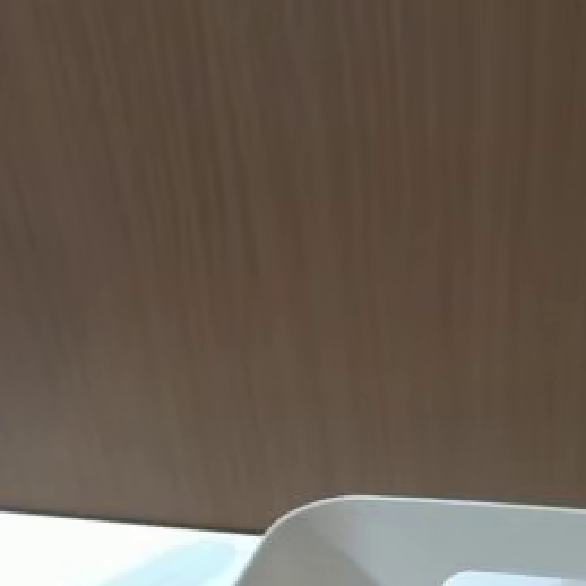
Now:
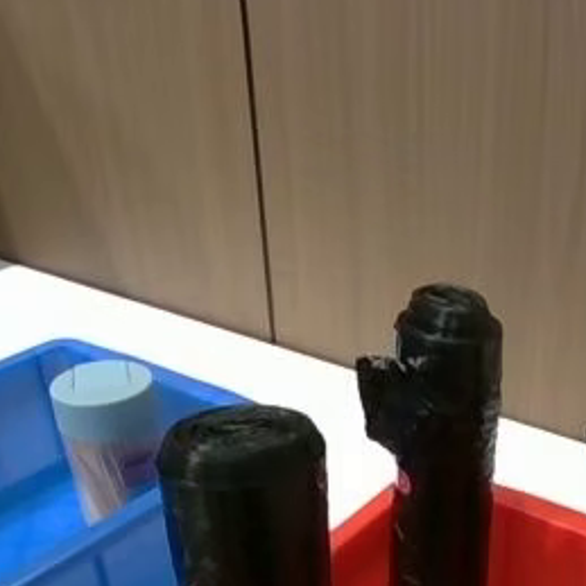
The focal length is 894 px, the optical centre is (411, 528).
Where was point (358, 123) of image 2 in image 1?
out of view
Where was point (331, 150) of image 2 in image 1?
out of view
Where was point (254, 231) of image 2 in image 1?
out of view
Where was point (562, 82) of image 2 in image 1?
out of view
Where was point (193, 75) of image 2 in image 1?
out of view
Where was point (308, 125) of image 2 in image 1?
out of view
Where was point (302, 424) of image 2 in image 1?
out of view
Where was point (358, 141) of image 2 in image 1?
out of view
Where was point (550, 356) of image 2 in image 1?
out of view
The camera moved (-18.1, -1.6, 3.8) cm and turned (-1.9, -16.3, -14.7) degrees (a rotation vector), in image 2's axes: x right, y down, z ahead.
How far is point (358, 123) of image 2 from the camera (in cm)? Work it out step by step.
Match in image 1: out of view, so can't triangulate
Estimated depth ≈ 54.7 cm
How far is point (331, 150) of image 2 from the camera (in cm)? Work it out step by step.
Match in image 1: out of view, so can't triangulate
Estimated depth ≈ 56.8 cm
